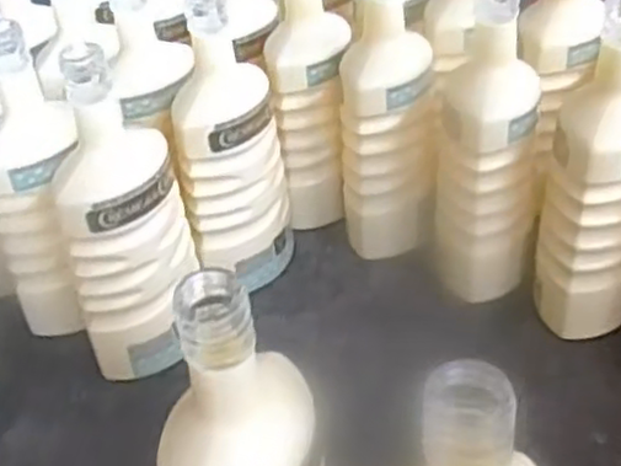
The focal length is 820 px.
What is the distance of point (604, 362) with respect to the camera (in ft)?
1.975

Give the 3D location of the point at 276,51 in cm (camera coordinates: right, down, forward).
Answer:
(-2.8, -15.1, 67.4)

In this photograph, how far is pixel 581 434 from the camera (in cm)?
56.2

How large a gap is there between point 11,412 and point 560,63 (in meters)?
0.506

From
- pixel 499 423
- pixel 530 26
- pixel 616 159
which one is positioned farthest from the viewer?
pixel 530 26

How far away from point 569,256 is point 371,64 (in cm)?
20.0

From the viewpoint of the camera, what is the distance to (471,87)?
564mm

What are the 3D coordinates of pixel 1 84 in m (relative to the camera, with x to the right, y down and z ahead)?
(-0.223, -0.107, 0.582)

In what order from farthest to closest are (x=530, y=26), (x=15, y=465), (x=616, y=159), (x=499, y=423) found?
(x=530, y=26) > (x=15, y=465) > (x=616, y=159) > (x=499, y=423)

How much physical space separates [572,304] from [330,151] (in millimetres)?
235

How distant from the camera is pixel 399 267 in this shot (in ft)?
2.326

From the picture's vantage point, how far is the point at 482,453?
0.906ft

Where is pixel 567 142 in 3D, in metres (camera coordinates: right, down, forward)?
(0.171, -0.061, 0.551)

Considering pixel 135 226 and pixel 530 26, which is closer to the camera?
pixel 135 226

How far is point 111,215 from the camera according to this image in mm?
550

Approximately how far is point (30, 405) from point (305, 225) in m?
0.283

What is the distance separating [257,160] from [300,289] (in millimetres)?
128

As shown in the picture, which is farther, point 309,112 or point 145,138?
point 309,112

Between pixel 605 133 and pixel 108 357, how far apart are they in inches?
15.09

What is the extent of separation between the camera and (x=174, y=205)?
60.1 cm

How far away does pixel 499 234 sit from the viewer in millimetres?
626

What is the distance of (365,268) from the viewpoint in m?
0.717
